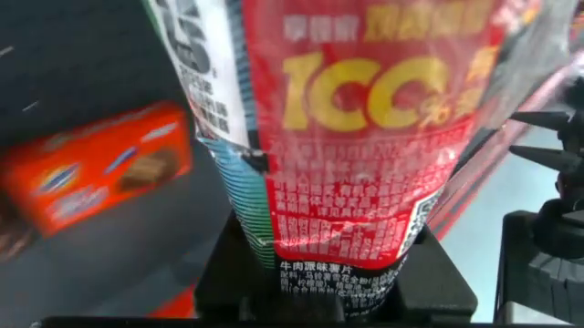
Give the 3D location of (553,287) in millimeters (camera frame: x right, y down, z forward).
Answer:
(333, 152, 375)

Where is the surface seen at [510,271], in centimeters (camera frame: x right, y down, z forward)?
(29.2, 13.9, 39.2)

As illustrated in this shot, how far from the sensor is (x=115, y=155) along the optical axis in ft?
1.013

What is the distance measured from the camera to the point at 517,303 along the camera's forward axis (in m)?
0.369

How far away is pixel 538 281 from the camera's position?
380 millimetres

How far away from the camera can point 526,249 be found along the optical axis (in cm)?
40.7

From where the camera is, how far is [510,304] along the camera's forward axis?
36.8 cm

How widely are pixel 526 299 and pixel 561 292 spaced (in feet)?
0.145

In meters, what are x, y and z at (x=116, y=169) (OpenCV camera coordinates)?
(-0.187, 0.002, 0.317)

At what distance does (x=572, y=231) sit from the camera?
37.1cm

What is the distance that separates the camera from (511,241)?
1.368ft

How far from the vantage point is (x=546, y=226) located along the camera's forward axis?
0.393m

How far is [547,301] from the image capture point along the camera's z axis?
367 mm

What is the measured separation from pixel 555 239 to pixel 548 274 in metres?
0.047
